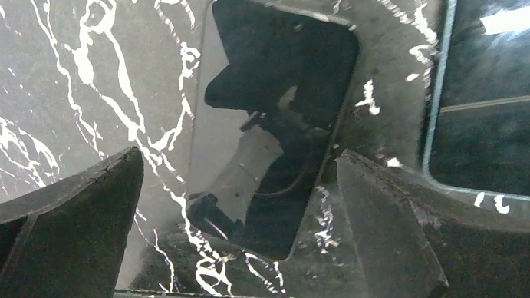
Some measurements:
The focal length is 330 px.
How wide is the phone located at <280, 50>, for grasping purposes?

7.4 centimeters

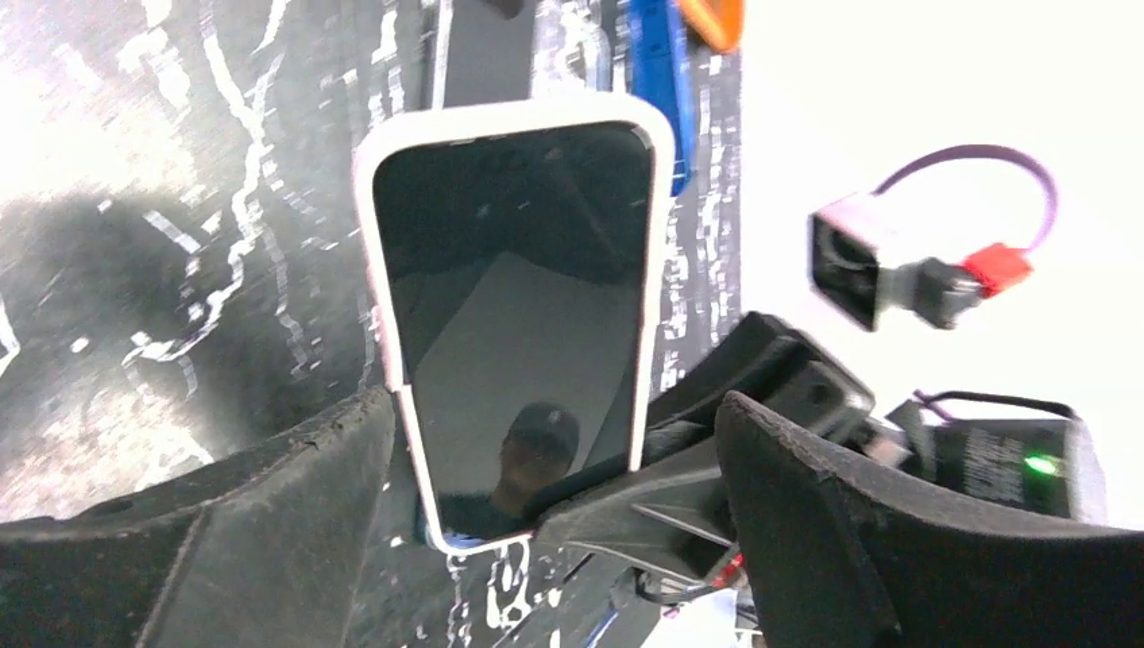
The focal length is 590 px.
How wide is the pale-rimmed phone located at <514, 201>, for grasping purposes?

7.8 centimeters

